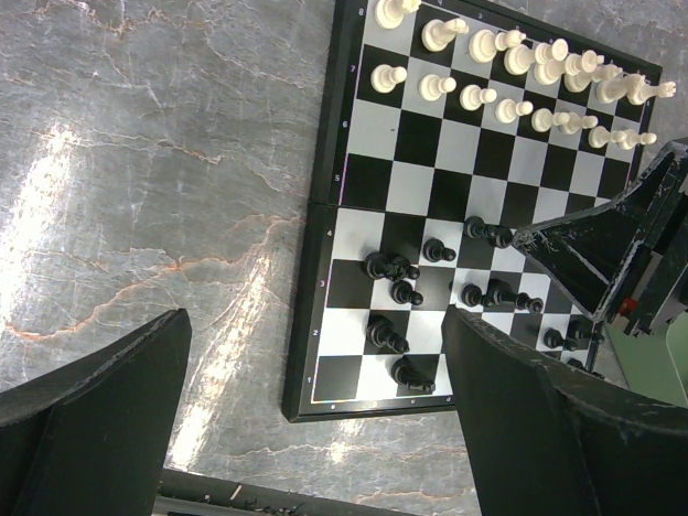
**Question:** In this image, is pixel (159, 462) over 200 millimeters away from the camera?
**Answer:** no

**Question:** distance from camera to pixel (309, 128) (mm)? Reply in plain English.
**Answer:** I'd say 290 millimeters.

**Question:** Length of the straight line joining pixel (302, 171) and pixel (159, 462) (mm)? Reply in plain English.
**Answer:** About 206 millimeters.

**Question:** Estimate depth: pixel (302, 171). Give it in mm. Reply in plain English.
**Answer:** Its depth is about 294 millimeters.

